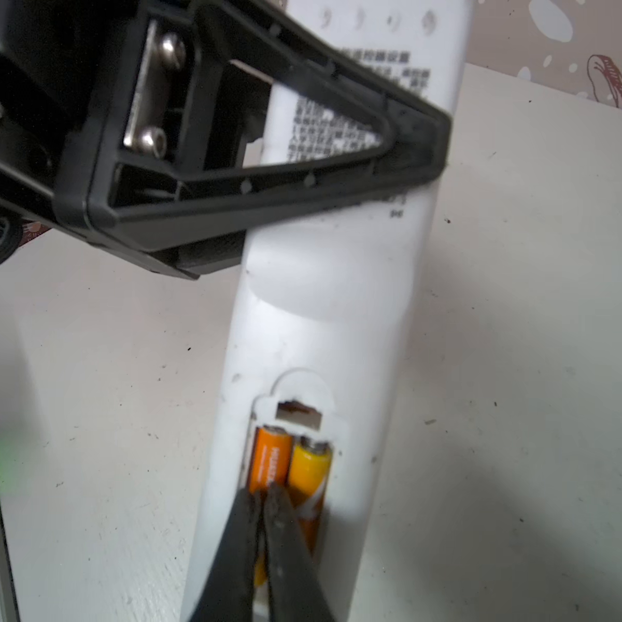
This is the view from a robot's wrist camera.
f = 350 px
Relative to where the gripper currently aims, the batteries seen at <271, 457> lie 4 mm to the right and 15 mm up.
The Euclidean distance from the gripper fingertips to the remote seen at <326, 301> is 54 mm.
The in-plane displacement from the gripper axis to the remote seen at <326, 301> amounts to 17 mm to the right and 49 mm up.
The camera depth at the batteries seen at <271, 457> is 88 mm.
